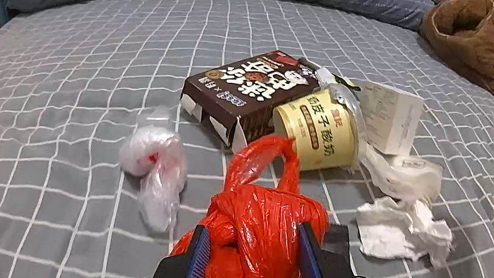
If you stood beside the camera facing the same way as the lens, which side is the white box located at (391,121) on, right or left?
Right.
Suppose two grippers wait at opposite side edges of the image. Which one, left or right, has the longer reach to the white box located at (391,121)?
Left.
